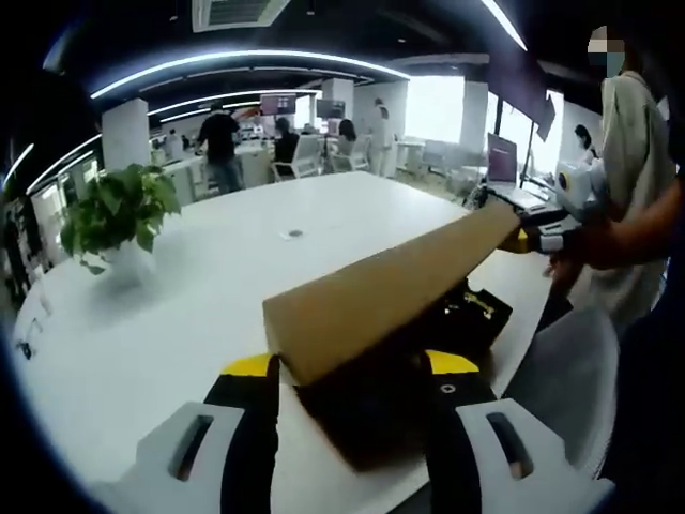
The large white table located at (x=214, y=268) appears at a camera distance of 0.470 meters.
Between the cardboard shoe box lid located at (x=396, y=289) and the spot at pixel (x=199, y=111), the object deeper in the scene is the spot at pixel (x=199, y=111).
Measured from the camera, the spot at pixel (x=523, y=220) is 0.250 meters away.
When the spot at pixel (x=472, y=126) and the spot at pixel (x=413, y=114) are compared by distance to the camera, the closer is the spot at pixel (x=472, y=126).
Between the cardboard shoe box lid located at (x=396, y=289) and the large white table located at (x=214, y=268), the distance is 0.491 meters.
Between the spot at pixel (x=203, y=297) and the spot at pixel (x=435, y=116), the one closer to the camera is the spot at pixel (x=203, y=297).
